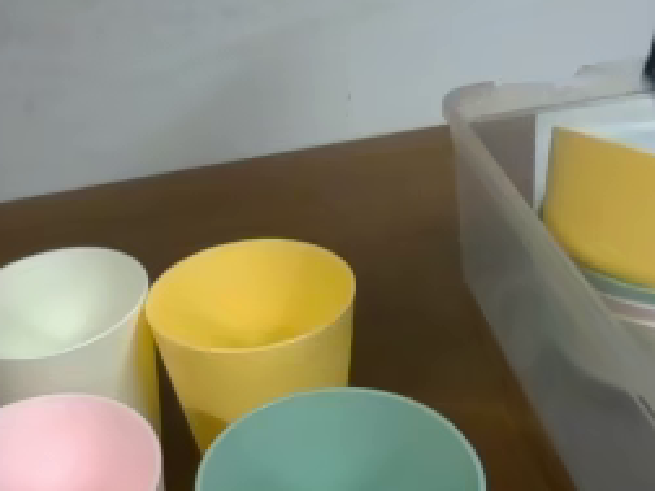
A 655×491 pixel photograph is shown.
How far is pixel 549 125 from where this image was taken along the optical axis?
0.433 metres

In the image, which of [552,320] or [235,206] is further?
[235,206]

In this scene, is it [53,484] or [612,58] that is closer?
[53,484]

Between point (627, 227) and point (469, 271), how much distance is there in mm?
130

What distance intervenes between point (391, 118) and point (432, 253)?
0.594 ft

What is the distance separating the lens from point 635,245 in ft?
1.064

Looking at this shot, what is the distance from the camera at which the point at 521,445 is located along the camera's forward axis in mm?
347

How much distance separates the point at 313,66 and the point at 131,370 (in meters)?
0.353

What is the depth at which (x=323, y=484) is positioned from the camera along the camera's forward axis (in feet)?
0.869

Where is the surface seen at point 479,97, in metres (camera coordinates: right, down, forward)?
(0.071, -0.069, 0.418)

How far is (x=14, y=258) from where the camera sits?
0.523m

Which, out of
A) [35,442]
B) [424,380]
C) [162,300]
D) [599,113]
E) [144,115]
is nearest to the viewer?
[35,442]

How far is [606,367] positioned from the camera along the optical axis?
0.262 m

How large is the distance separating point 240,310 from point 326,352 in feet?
0.214

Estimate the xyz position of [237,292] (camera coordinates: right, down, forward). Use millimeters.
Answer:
(-37, 19, 342)

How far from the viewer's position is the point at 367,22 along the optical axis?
60.4 cm

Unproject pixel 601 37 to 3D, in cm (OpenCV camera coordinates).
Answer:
(19.7, -14.8, 64.9)

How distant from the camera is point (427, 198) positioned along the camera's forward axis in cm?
54.8

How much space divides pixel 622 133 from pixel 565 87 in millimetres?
39

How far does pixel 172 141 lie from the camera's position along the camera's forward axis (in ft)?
1.998

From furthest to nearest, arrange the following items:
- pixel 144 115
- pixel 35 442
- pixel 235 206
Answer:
pixel 144 115, pixel 235 206, pixel 35 442

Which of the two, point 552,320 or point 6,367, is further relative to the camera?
point 552,320
